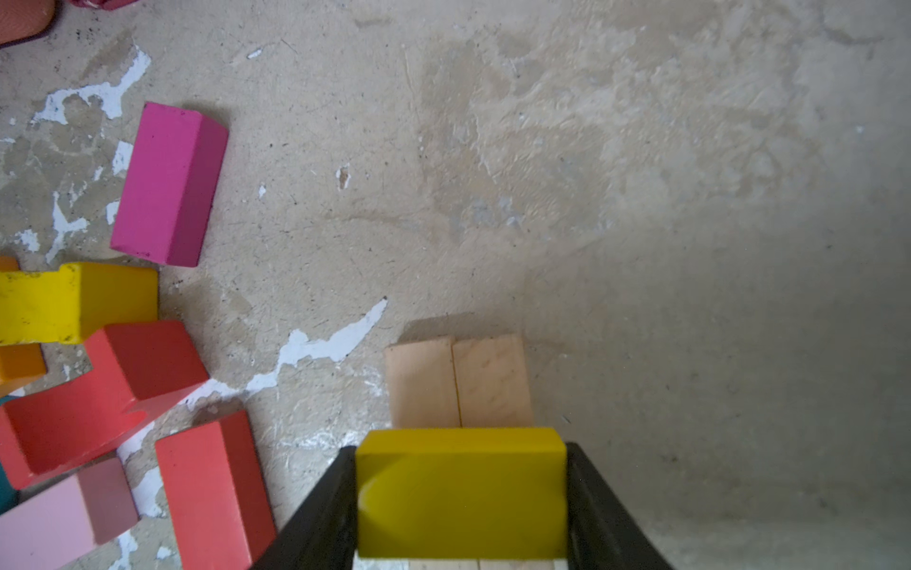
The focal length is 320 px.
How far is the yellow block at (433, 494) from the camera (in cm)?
8.5
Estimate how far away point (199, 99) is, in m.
0.148
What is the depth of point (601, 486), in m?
0.077
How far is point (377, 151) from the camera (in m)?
0.135
